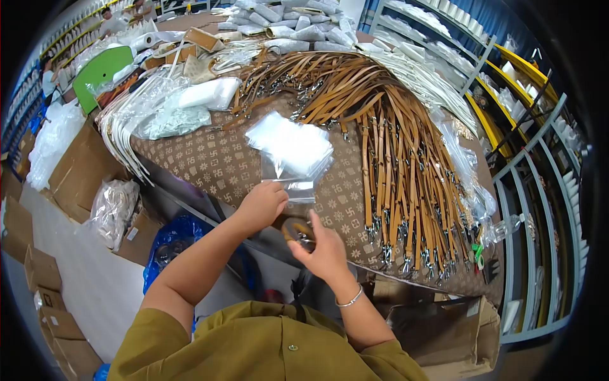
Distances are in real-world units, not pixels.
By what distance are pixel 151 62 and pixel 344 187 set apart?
112.0 centimetres

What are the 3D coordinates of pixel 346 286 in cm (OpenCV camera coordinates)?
(8.8, 16.3, 31.4)

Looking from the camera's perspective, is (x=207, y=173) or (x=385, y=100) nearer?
(x=207, y=173)

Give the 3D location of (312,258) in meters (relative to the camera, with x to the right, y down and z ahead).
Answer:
(0.027, 0.111, 0.326)

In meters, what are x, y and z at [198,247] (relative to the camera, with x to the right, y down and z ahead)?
(-0.162, 0.087, 0.284)

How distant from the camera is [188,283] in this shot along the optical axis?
23.6 centimetres

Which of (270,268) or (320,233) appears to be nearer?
(320,233)

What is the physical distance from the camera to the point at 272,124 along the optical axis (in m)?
0.511

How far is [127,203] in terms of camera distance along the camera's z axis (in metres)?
0.637

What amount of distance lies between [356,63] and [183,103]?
648 mm

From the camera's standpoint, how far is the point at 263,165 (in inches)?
18.69

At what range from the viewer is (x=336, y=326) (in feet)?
1.341

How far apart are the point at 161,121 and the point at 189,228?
0.653 m

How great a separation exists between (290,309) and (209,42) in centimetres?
106.4

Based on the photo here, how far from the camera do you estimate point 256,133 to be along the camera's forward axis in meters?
0.503

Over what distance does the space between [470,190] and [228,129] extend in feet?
2.876

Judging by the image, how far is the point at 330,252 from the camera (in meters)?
0.329

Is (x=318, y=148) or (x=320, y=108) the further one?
(x=320, y=108)

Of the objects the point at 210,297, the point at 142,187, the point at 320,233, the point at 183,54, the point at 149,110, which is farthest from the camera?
the point at 142,187

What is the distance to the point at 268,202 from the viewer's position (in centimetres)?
35.5

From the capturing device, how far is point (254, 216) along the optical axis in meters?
0.337

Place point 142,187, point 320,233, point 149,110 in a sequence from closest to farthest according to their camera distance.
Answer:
point 320,233 → point 149,110 → point 142,187

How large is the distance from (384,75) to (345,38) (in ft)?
1.805
